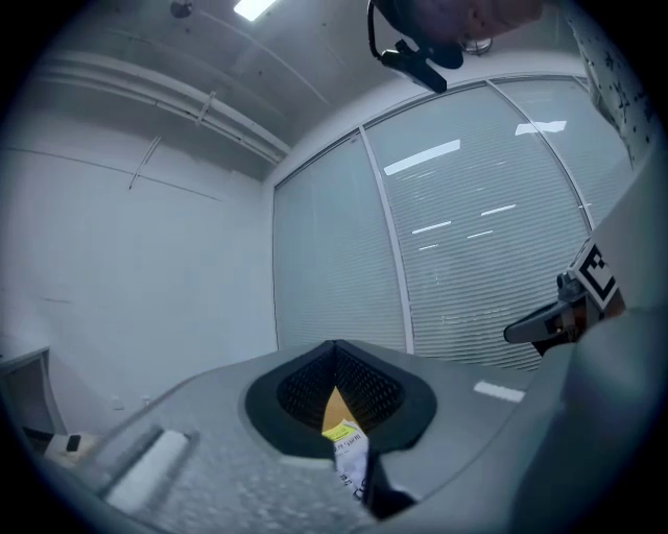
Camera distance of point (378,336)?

0.813 m

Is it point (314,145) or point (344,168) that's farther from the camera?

point (314,145)

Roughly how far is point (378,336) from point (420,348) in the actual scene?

0.230 m

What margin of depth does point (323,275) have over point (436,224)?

0.401 m

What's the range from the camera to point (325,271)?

1.107 m

